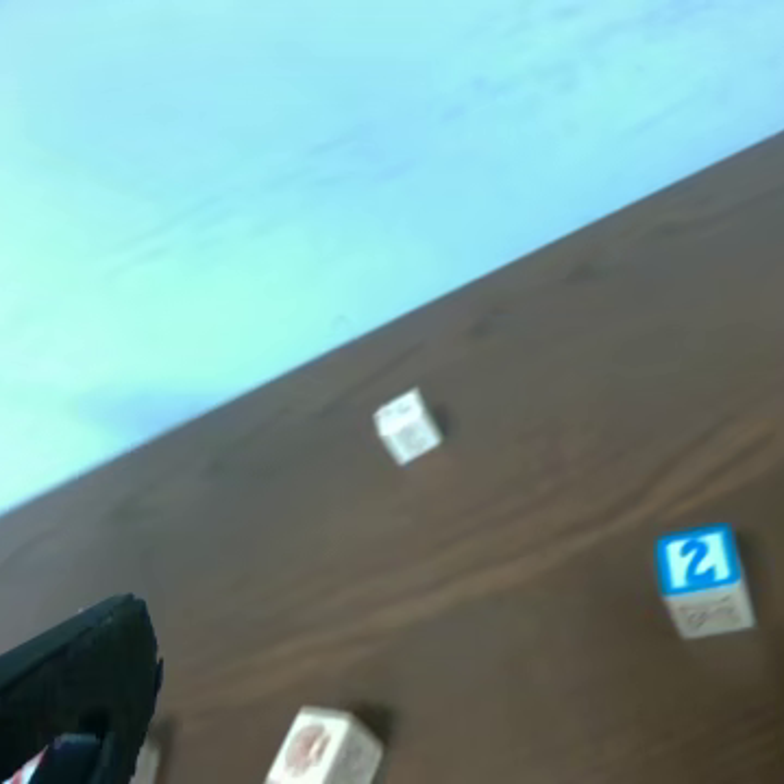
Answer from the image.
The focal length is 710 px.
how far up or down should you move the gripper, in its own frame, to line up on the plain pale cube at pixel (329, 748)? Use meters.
down: 0.178m
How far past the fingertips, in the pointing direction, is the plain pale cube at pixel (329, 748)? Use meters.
0.125m
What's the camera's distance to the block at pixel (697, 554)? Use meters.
0.280m
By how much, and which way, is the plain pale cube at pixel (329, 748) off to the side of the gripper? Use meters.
left: 0.065m
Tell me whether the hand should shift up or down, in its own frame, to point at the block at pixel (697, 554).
down
